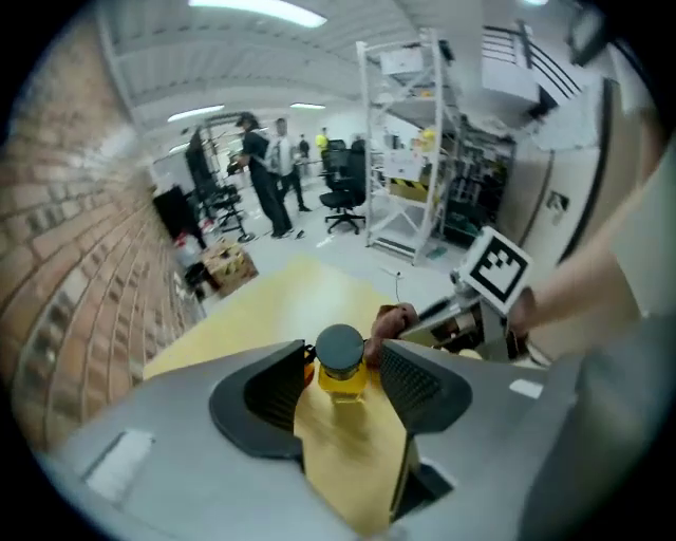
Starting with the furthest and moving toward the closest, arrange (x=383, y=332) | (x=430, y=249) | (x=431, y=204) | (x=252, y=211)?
(x=252, y=211)
(x=430, y=249)
(x=431, y=204)
(x=383, y=332)

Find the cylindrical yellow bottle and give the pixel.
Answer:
(340, 384)

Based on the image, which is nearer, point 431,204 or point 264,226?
point 431,204

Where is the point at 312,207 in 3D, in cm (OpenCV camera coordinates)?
(-53.8, -109.1, 288.9)

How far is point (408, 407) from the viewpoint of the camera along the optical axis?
0.072 metres

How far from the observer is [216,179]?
186.1cm

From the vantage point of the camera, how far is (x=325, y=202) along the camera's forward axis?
1.881 m

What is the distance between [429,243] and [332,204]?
127.9 centimetres

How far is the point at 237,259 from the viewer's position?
4.294 feet

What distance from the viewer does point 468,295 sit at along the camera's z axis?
15.6cm

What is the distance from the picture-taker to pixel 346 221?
2.171 meters

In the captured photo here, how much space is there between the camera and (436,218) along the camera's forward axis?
5.447ft

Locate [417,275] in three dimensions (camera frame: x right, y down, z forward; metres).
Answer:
(0.748, 0.097, 1.459)

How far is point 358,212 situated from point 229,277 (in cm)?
199.1

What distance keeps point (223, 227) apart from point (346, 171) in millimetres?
2367

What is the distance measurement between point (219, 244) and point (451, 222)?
2827mm

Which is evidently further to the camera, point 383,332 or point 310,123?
point 310,123

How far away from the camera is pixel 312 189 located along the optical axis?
3889 millimetres
